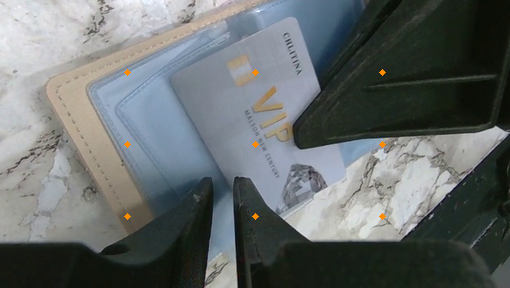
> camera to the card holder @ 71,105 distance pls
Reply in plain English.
About 11.5 cm.
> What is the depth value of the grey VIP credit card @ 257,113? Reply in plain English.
Depth: 14.7 cm.
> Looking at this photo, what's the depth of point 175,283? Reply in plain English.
The camera is 6.2 cm from point 175,283.
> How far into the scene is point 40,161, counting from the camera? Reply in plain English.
The camera is 11.8 cm from point 40,161.
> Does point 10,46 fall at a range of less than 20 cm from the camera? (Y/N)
Y
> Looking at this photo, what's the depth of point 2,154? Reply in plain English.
Around 11.1 cm.
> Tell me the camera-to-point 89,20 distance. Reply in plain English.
It's roughly 11.9 cm from the lens.
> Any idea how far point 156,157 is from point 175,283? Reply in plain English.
Estimated: 7.9 cm.
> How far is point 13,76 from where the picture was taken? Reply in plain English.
11.0 cm or so.
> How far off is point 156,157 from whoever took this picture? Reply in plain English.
That's 13.4 cm.
